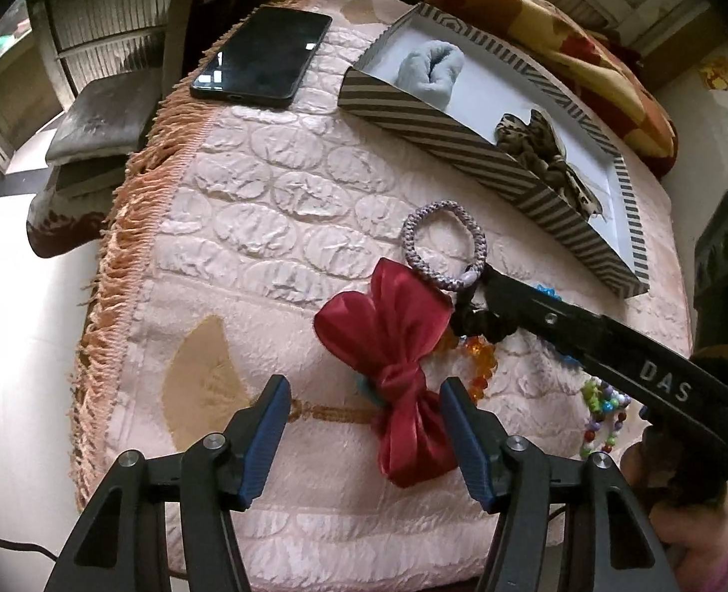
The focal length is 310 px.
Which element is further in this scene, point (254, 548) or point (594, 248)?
point (594, 248)

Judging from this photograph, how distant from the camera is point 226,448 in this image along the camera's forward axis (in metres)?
0.07

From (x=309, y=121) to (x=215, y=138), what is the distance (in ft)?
0.20

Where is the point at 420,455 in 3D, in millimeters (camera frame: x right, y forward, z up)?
(22, 108, -62)

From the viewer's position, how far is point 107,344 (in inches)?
4.19

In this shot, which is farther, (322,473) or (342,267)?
(342,267)

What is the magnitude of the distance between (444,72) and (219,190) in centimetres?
16.6

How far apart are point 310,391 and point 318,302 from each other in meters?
0.04

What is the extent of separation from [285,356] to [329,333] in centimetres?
3.6

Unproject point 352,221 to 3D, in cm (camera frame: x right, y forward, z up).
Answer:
(-0.6, 16.4, 4.1)

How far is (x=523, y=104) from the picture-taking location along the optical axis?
0.26 meters

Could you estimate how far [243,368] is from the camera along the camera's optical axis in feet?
0.42

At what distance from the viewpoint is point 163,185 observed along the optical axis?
132 mm

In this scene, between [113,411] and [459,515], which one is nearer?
[113,411]

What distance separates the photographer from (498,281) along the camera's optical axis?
146 millimetres

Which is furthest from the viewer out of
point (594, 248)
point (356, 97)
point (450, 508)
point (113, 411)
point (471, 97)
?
point (471, 97)

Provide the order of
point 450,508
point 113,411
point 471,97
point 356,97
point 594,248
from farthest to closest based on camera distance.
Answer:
point 471,97
point 594,248
point 356,97
point 450,508
point 113,411

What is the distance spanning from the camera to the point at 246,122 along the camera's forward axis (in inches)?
6.15

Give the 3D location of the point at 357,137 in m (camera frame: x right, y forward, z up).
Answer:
(-0.004, 0.178, 0.101)

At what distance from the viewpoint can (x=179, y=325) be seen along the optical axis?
122mm

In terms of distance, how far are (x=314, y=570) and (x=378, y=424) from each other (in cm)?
8.6

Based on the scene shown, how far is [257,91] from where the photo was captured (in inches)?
6.32

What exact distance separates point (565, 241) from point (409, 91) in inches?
6.61
